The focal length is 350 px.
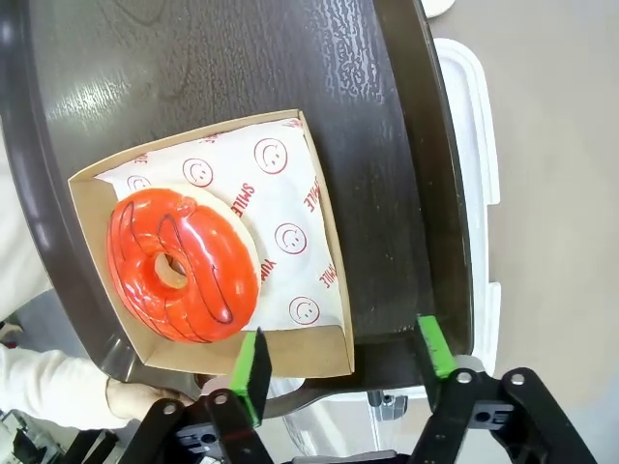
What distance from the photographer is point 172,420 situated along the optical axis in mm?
87

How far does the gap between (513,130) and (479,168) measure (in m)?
0.064

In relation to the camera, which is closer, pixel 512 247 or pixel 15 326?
pixel 512 247

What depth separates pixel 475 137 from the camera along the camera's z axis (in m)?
0.330

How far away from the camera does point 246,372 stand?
0.111 metres

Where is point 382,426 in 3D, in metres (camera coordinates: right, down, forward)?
(0.125, 0.324, 0.530)

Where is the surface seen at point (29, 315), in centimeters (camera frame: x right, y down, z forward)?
(-245.3, 68.8, 232.3)

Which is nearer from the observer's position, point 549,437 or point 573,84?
point 549,437

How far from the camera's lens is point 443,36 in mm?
313

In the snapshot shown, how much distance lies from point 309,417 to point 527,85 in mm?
595

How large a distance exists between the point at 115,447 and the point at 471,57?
401.2cm

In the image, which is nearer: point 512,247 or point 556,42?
point 556,42

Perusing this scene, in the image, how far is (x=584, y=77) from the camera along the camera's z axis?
282mm

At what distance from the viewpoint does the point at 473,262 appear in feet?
1.275

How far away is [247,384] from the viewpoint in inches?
4.13

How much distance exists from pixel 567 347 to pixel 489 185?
0.300m

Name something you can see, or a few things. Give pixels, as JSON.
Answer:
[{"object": "red donut", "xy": [182, 266]}]

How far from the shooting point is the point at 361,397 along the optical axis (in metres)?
0.490
